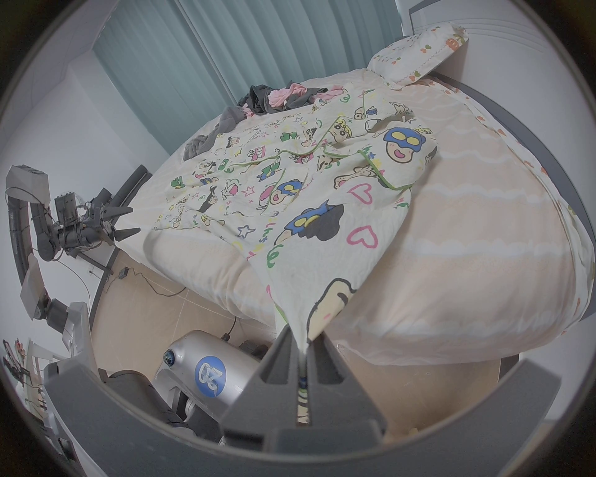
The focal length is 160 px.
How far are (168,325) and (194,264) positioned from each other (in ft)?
2.831

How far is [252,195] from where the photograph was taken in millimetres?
232

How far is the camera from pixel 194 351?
314mm

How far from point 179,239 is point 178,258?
40 millimetres

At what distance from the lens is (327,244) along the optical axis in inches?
3.89

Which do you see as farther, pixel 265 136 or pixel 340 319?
pixel 265 136

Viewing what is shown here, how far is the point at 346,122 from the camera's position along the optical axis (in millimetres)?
223

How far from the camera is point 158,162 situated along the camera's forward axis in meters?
1.906

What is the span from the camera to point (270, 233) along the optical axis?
6.19 inches

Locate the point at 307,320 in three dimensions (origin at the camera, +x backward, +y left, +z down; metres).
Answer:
(-0.071, -0.004, 0.038)

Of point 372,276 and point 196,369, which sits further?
point 196,369

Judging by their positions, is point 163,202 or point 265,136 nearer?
point 265,136

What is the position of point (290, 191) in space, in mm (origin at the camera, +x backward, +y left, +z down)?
(-200, 9, -60)

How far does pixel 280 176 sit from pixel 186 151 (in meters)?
0.613

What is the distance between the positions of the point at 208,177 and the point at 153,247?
213mm

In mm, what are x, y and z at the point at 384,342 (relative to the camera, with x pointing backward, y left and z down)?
(-120, -79, 94)

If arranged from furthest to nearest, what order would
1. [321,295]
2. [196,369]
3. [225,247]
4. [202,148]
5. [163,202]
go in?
[202,148]
[163,202]
[196,369]
[225,247]
[321,295]

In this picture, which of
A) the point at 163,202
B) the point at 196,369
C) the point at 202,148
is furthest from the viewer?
the point at 202,148

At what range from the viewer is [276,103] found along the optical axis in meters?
0.466

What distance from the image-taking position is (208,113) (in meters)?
1.456

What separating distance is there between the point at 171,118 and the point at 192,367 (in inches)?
106.61

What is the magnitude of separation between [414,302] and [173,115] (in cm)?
277.8

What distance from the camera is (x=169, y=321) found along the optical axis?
693 mm
